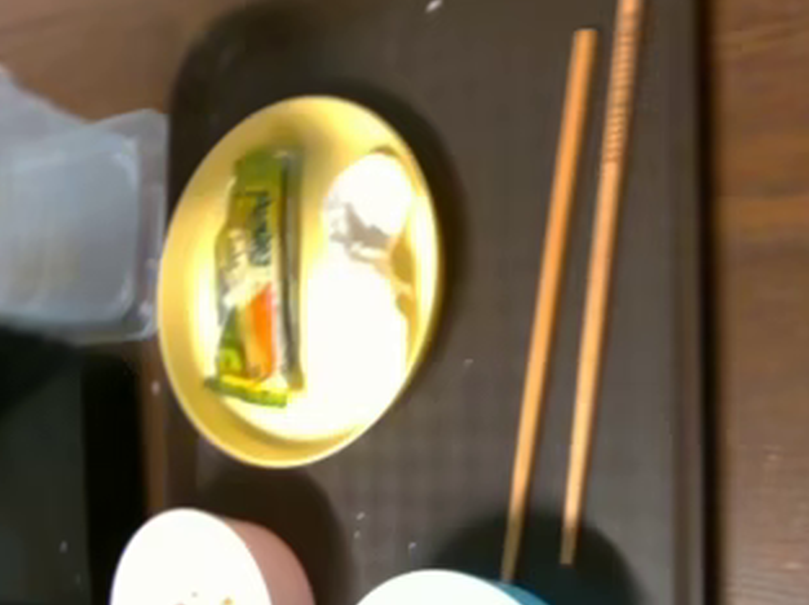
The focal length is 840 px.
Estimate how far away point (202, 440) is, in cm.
47.4
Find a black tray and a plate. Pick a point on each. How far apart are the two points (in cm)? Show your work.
Black tray: pixel (430, 40), depth ≈ 39.6 cm
Plate: pixel (363, 347), depth ≈ 40.2 cm
Difference in the image plane ≈ 14.9 cm
Depth difference = 40.2 − 39.6 = 0.6 cm
Straight-line distance = √(difference in the image plane² + depth difference²) = √(14.9² + 0.6²) = 14.9 cm
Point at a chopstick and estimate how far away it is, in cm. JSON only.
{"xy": [575, 107], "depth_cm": 35.2}
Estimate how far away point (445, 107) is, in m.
0.391
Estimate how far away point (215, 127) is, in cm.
47.6
